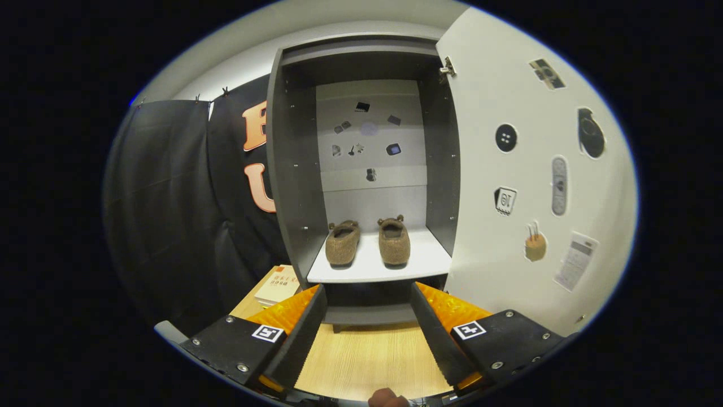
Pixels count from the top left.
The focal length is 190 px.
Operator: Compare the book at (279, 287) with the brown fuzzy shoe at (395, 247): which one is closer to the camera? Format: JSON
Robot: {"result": "brown fuzzy shoe"}
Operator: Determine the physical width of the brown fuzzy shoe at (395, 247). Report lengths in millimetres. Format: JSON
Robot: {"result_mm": 67}
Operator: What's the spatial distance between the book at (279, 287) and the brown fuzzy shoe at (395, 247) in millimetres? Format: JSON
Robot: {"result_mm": 468}
